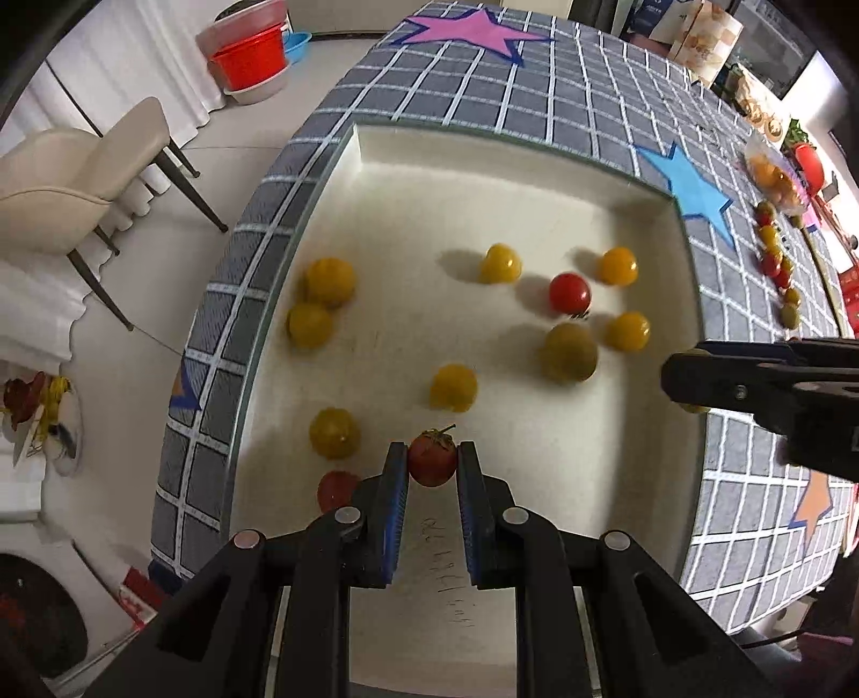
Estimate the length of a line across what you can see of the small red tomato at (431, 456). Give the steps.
Physical size ~ 2.0 cm
Endpoints: (430, 430), (434, 487)
Size in pixels = sqrt((434 - 430)**2 + (487 - 430)**2) = 57 px
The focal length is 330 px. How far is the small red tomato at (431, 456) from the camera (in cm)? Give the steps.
Distance from the camera = focal length * physical size / size in pixels = 330 * 2.0 / 57 = 11.6 cm
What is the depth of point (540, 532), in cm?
6.8
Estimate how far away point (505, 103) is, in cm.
20.5
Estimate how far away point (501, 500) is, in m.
0.085
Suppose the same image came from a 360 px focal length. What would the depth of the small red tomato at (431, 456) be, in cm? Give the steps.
Distance from the camera = focal length * physical size / size in pixels = 360 * 2.0 / 57 = 12.6 cm
